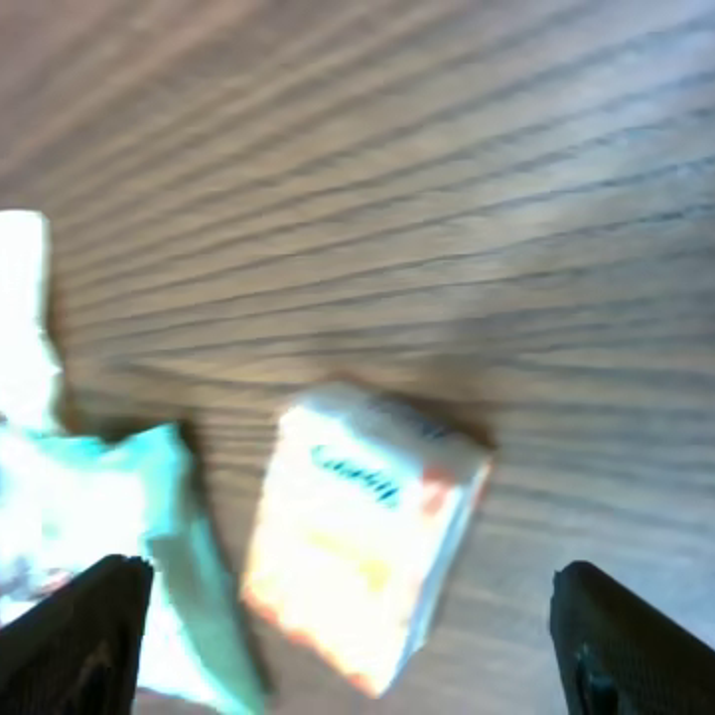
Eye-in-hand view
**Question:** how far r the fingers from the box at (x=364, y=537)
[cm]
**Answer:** Around 6.6 cm, I'd say.

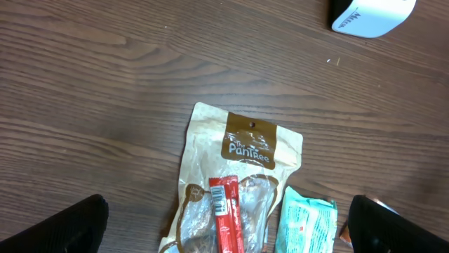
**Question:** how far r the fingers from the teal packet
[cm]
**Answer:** Around 23.6 cm, I'd say.

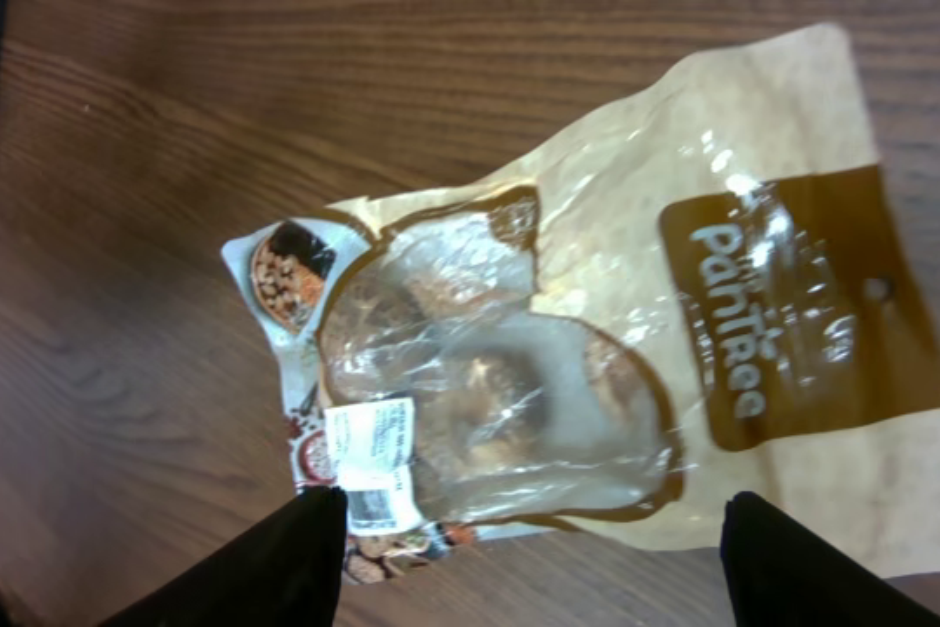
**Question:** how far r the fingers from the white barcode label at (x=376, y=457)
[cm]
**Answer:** Around 12.2 cm, I'd say.

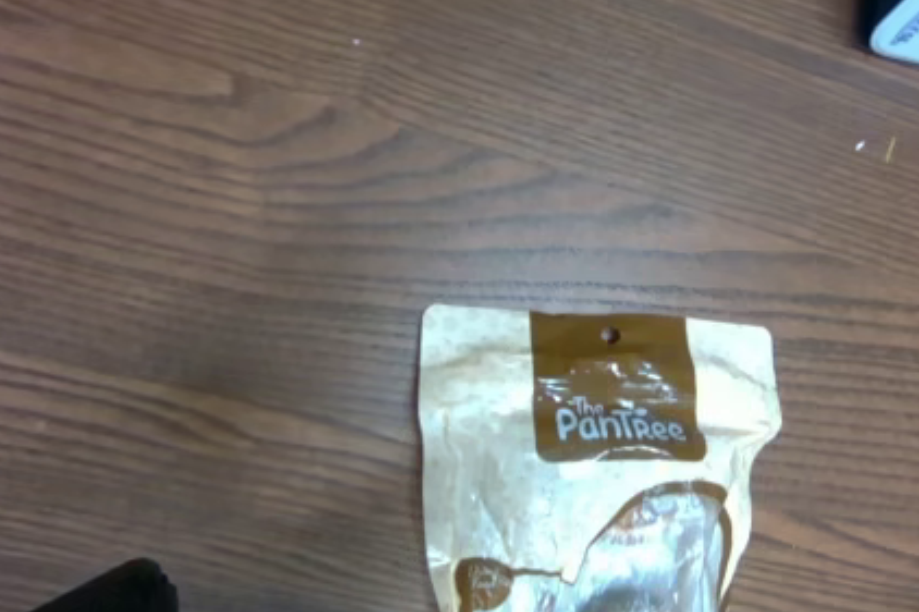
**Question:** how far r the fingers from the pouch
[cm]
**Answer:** Around 18.0 cm, I'd say.

